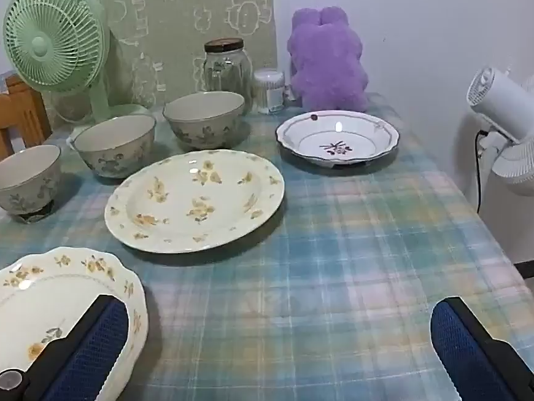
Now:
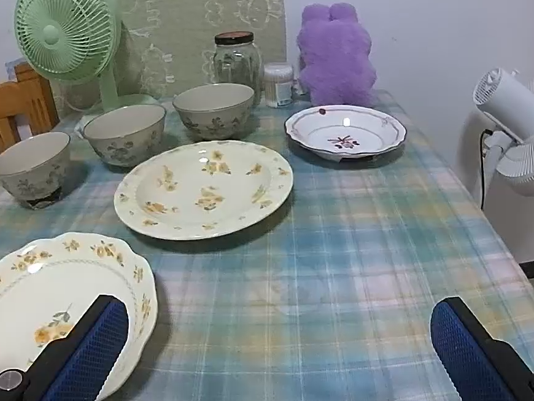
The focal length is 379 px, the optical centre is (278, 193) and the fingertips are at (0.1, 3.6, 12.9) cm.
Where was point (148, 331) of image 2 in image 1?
[138, 347]
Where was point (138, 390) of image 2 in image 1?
out of view
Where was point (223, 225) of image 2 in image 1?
[213, 236]
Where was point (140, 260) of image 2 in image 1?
[131, 275]
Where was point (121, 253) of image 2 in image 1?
[112, 268]
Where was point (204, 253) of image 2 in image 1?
[195, 265]
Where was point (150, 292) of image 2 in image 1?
[141, 307]
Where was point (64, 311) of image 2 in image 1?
[57, 327]
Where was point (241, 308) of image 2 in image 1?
[233, 321]
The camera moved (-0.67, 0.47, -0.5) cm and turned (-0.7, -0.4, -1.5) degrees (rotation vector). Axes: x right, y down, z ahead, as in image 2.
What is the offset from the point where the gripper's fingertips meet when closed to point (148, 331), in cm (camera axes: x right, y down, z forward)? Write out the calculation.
Match in image 1: (138, 347)
Lens distortion: too large to triangulate
Depth by eye ~ 25.0 cm
Right of the camera ~ -9.4 cm
Down from the camera ~ 10.0 cm
Offset = (right, down, depth) - fingertips = (-9.4, 10.0, 25.0) - (0.1, 3.6, 12.9) = (-9.5, 6.4, 12.1) cm
Between the fingers? no
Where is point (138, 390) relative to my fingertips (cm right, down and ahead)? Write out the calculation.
Match in image 1: out of view, so can't triangulate
Depth by eye ~ 24.3 cm
Right of the camera ~ -10.5 cm
Down from the camera ~ 14.9 cm
Offset = (right, down, depth) - fingertips = (-10.5, 14.9, 24.3) - (0.1, 3.6, 12.9) = (-10.6, 11.3, 11.4) cm
Between the fingers? no
